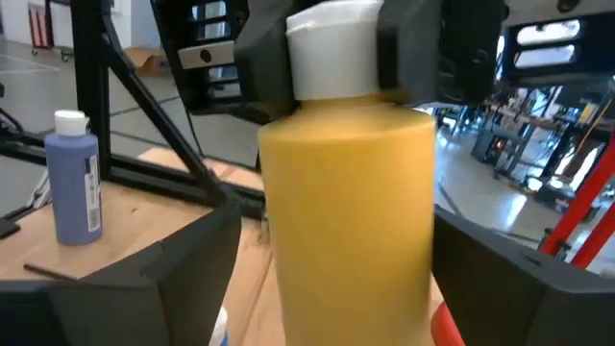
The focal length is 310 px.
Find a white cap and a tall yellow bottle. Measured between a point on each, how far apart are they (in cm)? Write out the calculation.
White cap: pixel (330, 29), depth ~ 7.5 cm
Tall yellow bottle: pixel (347, 153), depth ~ 7.3 cm
Difference in the image plane ~ 3.0 cm
Depth difference = 7.5 - 7.3 = 0.2 cm
Straight-line distance = sqrt(difference in the image plane**2 + depth difference**2) = sqrt(3.0**2 + 0.2**2) = 3.0 cm
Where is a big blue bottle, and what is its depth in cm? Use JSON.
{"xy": [71, 145], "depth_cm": 34.0}
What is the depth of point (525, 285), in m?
0.06
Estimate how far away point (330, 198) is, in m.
0.08
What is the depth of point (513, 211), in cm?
318.6
